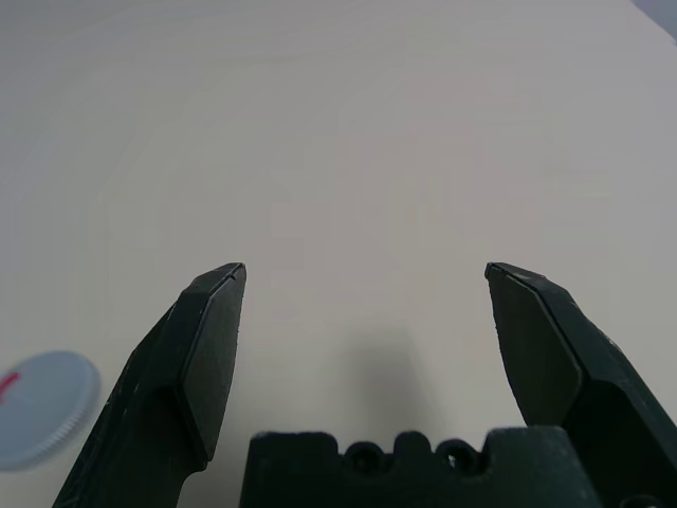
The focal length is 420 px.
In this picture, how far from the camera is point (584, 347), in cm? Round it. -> 8 cm.
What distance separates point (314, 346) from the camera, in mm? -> 196 mm.
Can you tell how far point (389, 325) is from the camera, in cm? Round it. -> 20 cm.
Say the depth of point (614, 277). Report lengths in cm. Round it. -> 20 cm.
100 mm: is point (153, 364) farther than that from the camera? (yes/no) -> No.
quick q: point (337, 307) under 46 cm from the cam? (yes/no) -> Yes.
